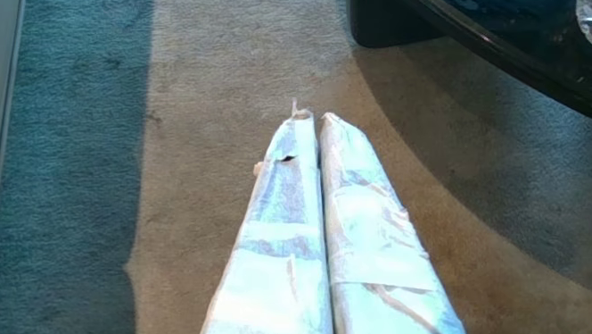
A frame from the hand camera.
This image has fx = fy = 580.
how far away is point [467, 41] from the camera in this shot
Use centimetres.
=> 34.6
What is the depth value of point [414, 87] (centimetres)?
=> 82.7
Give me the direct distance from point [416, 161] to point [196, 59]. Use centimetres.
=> 34.2
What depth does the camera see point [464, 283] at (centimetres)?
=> 72.8
